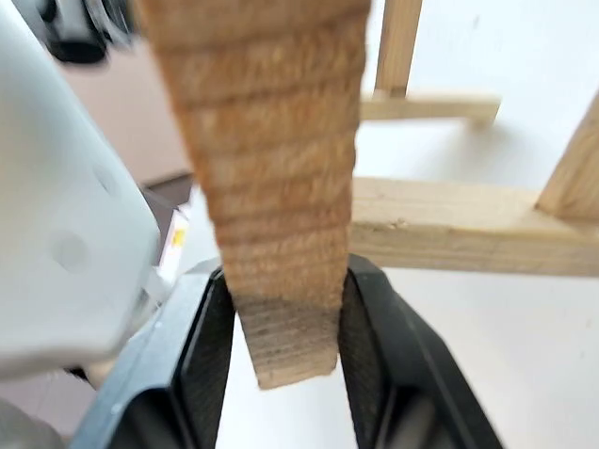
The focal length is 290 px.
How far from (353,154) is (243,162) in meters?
0.022

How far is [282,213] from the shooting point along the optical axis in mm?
62

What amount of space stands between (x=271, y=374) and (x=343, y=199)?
0.234 feet

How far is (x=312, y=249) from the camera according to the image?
66mm

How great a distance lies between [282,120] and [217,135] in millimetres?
13

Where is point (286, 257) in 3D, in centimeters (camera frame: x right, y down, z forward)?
(-0.3, 0.8, 6.6)

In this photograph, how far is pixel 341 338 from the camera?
0.080m

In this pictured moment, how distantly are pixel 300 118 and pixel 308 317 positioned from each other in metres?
0.051

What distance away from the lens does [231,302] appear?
3.11 inches

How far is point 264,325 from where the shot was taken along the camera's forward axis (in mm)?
78

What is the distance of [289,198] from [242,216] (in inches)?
0.43

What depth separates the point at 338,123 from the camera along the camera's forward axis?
0.187 feet

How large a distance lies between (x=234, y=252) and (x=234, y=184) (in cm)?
1.6

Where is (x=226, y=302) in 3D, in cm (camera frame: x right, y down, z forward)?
(-2.0, 2.1, 7.6)

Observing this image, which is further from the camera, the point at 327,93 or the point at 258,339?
the point at 258,339

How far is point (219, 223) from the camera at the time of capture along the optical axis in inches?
2.41

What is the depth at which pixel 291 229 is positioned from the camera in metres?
0.063

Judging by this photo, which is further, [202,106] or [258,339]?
[258,339]

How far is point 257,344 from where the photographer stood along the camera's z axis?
0.268 feet

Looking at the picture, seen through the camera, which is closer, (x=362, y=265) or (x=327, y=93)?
(x=327, y=93)

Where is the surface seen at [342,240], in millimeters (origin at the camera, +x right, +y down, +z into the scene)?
(10, 4, 66)
